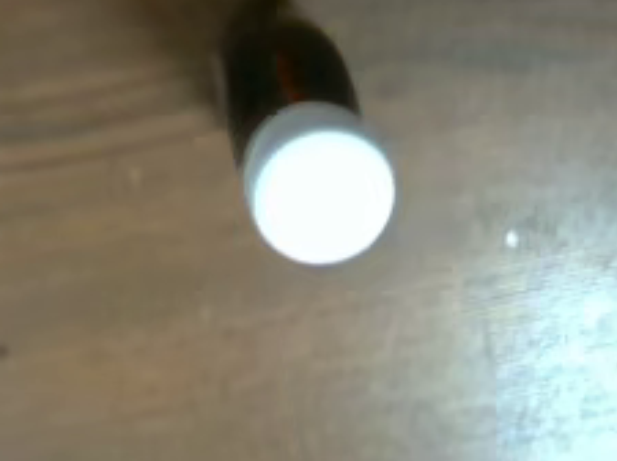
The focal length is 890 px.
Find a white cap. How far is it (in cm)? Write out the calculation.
Position in the image: (316, 166)
Opposite edges: (281, 109), (353, 254)
Span in pixels = sqrt((353 - 281)^2 + (254 - 109)^2) = 162 px
Physical span ≈ 3.4 cm
Distance from the camera = focal length * physical span / span in pixels = 890 * 3.4 / 162 = 18.7 cm
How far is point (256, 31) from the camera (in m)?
0.277
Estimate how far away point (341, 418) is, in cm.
33.6
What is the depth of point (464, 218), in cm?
30.9
